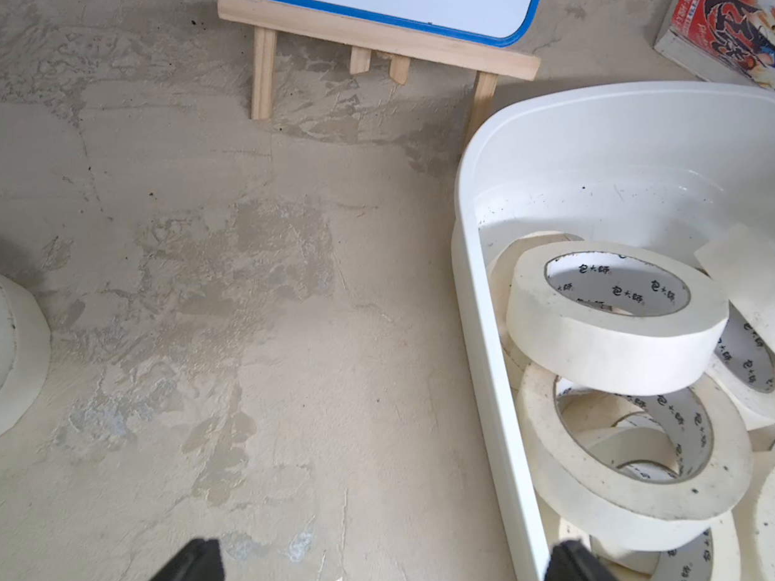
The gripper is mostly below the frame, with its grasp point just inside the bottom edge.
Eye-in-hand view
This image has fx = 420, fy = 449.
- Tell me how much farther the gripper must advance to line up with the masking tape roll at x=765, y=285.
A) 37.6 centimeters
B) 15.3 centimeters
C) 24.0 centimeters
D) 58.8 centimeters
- C
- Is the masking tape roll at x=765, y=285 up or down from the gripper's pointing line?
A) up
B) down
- B
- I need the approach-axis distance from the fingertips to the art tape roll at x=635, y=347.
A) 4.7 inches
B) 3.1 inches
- A
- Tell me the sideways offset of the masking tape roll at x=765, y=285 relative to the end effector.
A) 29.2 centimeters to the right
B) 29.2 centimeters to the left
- A
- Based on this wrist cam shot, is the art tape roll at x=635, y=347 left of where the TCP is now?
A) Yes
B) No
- B
